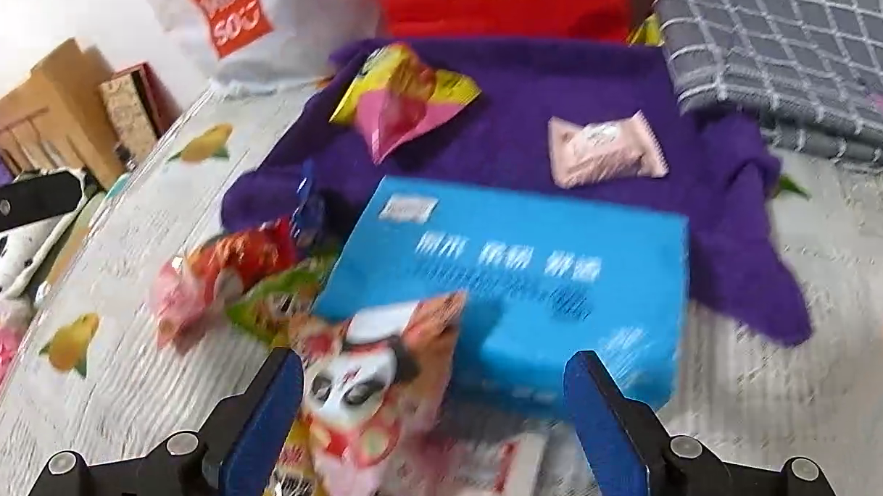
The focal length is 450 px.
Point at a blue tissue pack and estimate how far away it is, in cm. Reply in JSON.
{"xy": [559, 277], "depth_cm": 17.2}
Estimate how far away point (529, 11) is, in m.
0.345
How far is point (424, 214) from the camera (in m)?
0.209
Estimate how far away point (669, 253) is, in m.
0.170
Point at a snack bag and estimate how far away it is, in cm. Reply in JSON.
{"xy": [397, 98], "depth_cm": 31.1}
